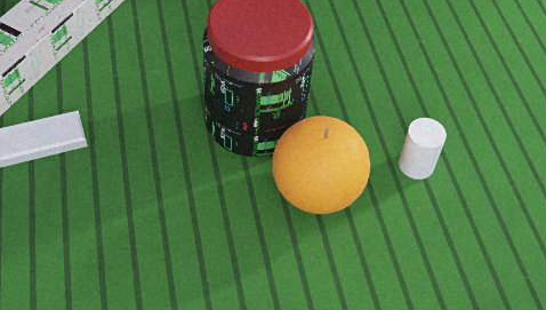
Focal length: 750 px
> Next: the box at column 31, row 38 or the jar at column 256, row 68, which is closer to the camera?
jar
> Next: the spot at column 326, row 92 or the spot at column 289, row 89, which is closer to the camera?
spot at column 289, row 89
> Next: the spot at column 320, row 52 or the cylinder at column 422, row 148, which is closer to the camera?
cylinder at column 422, row 148
> For this image, determine the depth of the spot at column 297, row 145. (in inches) Roughly is fine. Leave out the unit.
20
> Checking: how far is the spot at column 272, row 227 from my camera right now, in inches? Roughly is fine. Leave out the unit.
21
> What's the distance to the spot at column 447, row 308 from the camera position, in inches? Roughly is fine. Leave out the unit.
20
